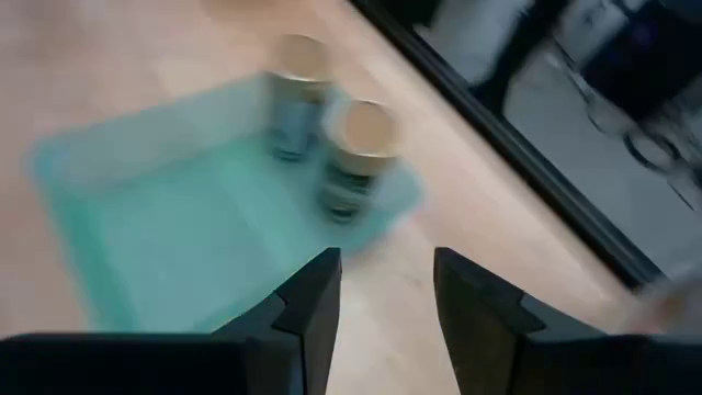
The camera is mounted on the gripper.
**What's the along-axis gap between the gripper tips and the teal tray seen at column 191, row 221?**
19.7 centimetres

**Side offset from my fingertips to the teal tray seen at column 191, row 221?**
15.8 centimetres to the left

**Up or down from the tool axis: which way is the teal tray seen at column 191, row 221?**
down

